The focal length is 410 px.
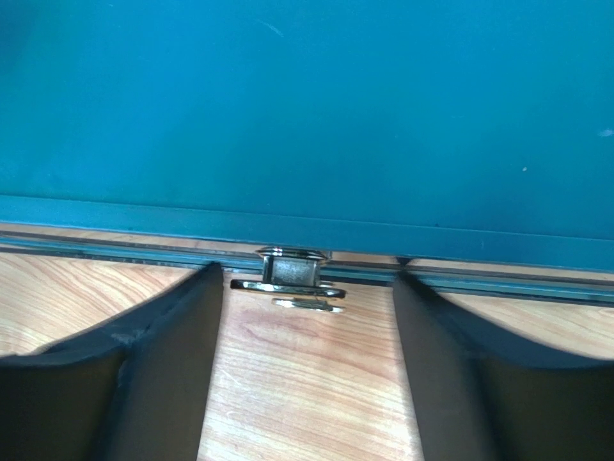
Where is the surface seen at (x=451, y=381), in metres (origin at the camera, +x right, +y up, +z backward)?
(0.031, -0.032, -0.088)

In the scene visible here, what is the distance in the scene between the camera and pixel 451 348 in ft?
0.285

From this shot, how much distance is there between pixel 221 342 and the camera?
262mm

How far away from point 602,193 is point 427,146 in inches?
1.66

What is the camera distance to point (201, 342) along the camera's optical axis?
119 mm

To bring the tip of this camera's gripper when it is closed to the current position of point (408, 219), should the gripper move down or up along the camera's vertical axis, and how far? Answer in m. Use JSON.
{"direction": "up", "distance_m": 0.019}

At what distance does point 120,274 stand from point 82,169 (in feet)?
0.610

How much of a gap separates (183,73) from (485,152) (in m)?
0.081

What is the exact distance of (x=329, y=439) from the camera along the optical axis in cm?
24.5

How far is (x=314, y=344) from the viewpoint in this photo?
25.5 centimetres

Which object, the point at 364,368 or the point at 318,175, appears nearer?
the point at 318,175

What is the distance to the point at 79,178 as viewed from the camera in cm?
10.9

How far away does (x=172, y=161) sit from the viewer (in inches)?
4.23

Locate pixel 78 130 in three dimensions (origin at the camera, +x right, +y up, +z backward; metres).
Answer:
(-0.062, 0.027, -0.112)

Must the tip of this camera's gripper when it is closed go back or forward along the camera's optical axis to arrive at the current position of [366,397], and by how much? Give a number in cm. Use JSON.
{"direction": "forward", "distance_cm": 9.7}

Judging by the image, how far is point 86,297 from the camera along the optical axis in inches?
10.90

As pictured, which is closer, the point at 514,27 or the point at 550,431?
the point at 550,431

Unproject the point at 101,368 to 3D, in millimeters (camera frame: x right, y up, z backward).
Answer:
(-32, -22, -65)

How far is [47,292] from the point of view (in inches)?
11.05

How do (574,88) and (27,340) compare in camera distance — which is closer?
(574,88)

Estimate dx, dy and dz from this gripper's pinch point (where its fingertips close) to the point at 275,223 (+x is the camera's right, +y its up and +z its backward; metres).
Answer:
(-0.008, 0.018, 0.052)

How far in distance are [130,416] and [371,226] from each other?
62 millimetres

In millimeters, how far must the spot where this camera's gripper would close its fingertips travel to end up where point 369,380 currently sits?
128

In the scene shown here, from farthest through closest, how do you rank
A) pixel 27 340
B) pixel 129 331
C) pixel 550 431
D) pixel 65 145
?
pixel 27 340 → pixel 65 145 → pixel 129 331 → pixel 550 431

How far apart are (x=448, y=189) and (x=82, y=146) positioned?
0.096m

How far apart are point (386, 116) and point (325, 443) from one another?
8.25 inches

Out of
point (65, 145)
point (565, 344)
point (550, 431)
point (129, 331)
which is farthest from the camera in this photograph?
point (565, 344)
